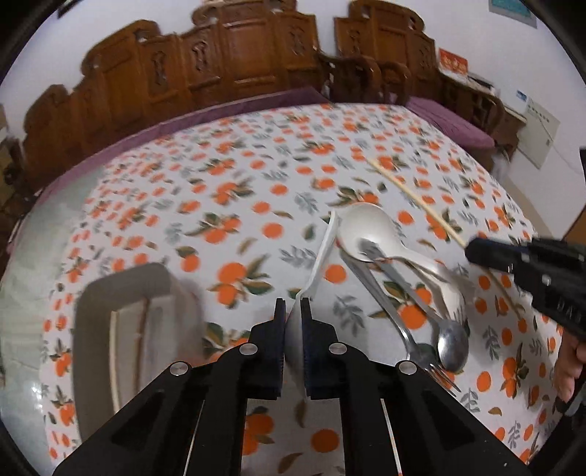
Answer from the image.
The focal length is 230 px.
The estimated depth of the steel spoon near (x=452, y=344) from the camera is 14.7 cm.
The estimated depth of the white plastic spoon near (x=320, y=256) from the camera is 21.3 cm.
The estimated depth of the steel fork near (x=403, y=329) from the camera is 17.0 cm.
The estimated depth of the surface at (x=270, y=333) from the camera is 9.3 cm.
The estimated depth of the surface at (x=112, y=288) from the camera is 16.3 cm.
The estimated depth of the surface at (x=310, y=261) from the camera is 21.7 cm.
